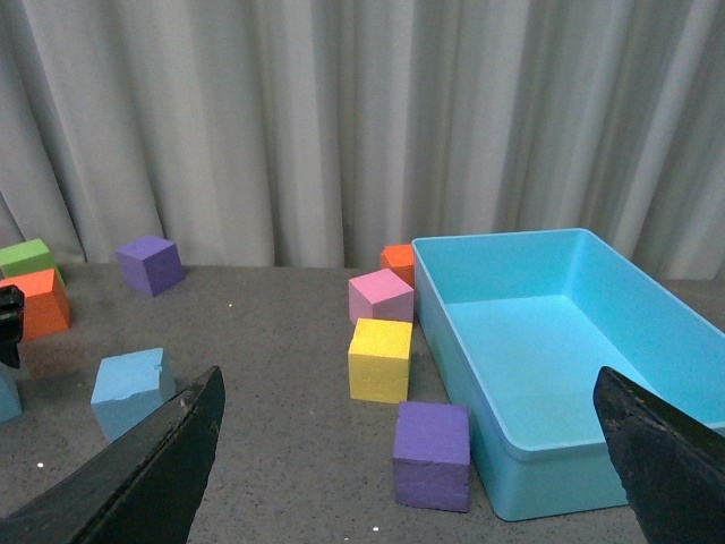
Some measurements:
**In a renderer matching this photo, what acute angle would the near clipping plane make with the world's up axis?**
~30°

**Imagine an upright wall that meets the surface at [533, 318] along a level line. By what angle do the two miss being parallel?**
~89°

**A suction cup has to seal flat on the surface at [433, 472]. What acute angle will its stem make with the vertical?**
~86°

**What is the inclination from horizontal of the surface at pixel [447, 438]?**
~2°

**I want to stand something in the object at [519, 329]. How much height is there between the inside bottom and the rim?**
~0.095 m

